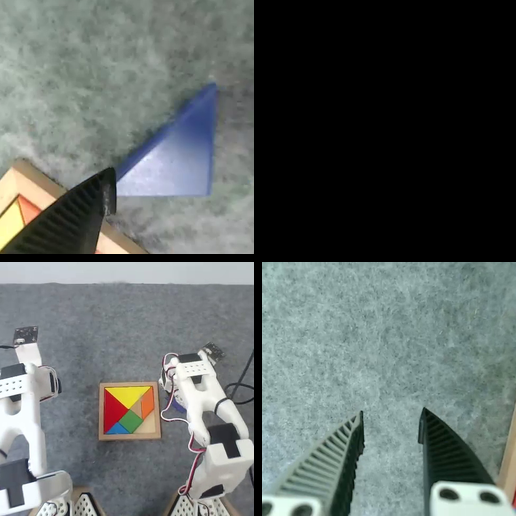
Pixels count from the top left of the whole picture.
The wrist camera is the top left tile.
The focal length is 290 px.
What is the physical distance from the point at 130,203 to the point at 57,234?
0.056m

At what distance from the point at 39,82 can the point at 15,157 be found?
0.039 metres

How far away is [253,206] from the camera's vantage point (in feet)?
0.436

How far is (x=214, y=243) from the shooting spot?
0.471ft

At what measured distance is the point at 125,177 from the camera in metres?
0.128

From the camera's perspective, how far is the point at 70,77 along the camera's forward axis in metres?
0.121

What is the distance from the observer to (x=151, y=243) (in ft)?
0.485

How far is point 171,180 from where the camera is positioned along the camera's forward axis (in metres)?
0.127

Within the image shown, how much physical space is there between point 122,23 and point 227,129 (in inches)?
2.35

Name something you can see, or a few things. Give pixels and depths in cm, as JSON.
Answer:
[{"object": "purple triangle", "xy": [178, 157], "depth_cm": 12.3}]

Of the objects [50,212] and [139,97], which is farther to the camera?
[139,97]

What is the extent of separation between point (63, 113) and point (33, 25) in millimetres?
36

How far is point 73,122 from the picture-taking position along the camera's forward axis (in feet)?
0.422

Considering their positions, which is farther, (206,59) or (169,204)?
(169,204)

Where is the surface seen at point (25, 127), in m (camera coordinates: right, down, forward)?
(-0.045, 0.000, 0.133)

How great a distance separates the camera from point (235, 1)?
10.3cm

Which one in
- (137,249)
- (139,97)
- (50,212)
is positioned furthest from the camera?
(137,249)

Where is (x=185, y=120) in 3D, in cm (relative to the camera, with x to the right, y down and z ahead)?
(2.3, -0.3, 11.7)
